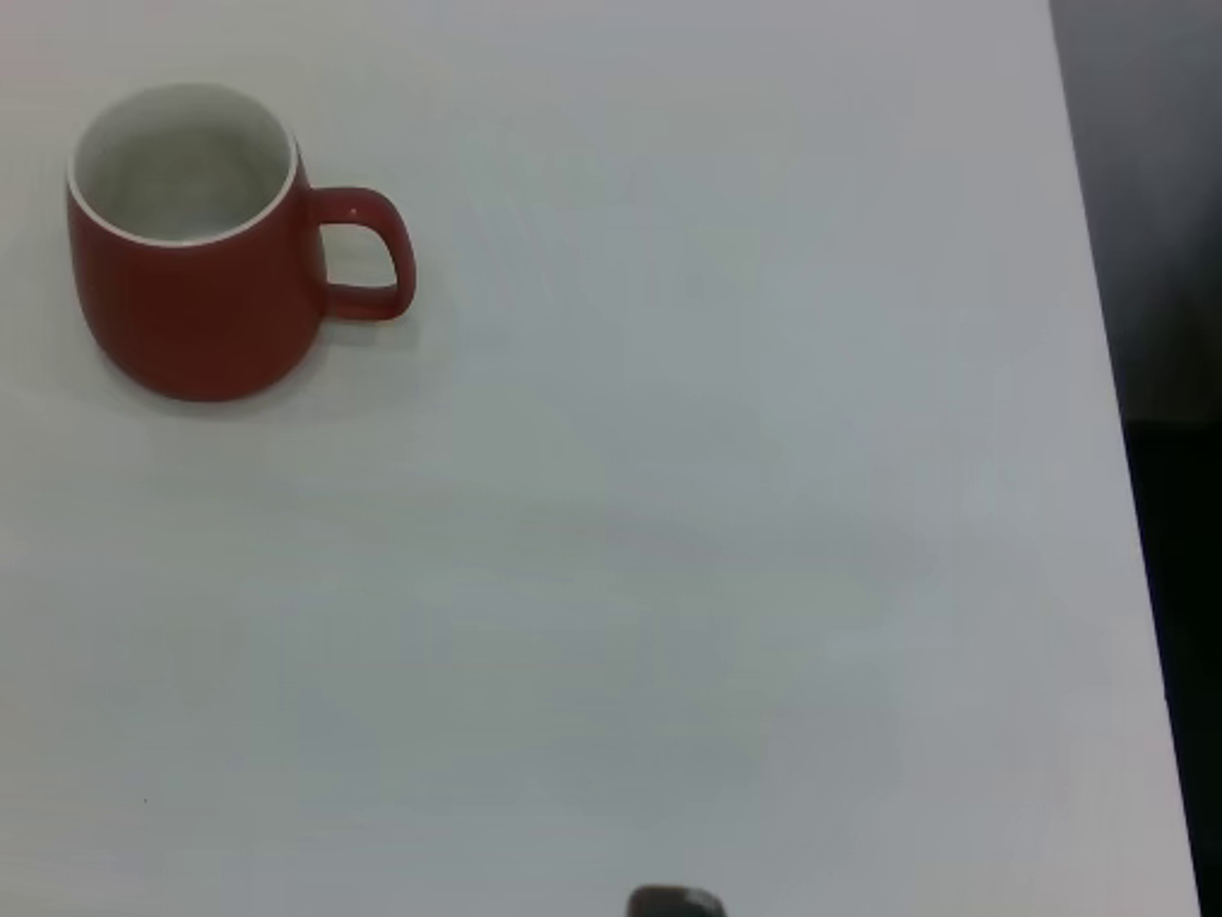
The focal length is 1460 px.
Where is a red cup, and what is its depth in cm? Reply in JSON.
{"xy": [198, 215], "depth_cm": 57.6}
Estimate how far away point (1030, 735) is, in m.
0.51
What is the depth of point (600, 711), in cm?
50.6
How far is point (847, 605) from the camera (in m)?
0.53
